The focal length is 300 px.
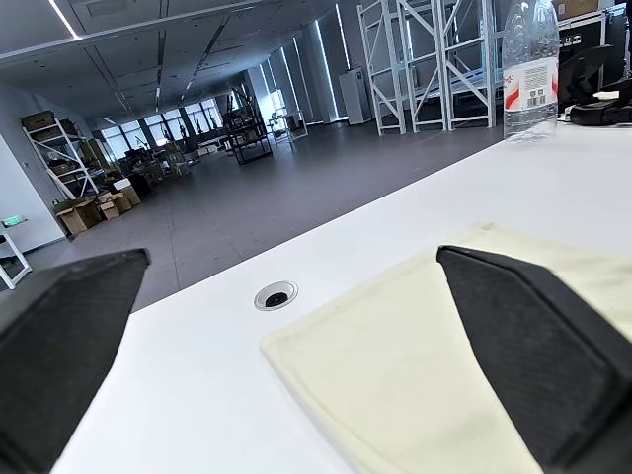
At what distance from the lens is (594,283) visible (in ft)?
0.94

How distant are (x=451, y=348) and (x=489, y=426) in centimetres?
7.3

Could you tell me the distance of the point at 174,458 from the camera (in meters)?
0.25

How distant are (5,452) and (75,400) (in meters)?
0.02

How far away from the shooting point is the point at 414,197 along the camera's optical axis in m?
0.65

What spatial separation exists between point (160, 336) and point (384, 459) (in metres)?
0.35

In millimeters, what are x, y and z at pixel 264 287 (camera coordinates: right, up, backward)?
(-80, -59, -470)

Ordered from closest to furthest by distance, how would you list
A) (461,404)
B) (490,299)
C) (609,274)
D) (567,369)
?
(567,369)
(490,299)
(461,404)
(609,274)

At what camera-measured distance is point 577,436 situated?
0.05 meters

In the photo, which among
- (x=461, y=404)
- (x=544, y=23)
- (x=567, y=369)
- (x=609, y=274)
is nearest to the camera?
(x=567, y=369)

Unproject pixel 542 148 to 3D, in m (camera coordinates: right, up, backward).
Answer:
(0.522, 0.233, -0.684)

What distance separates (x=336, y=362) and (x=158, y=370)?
0.727 ft

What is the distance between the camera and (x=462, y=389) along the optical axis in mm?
231

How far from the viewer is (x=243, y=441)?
244 mm

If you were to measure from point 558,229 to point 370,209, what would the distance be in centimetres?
34.0

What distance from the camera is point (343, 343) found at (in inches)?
12.31

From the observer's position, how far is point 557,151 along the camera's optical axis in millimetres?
643

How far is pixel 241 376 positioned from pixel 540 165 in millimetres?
677

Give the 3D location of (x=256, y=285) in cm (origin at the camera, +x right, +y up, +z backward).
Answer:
(-9.5, -5.8, -48.4)

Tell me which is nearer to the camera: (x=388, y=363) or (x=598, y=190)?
(x=388, y=363)

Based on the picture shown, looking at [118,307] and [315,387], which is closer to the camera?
[118,307]

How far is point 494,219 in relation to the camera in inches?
18.01
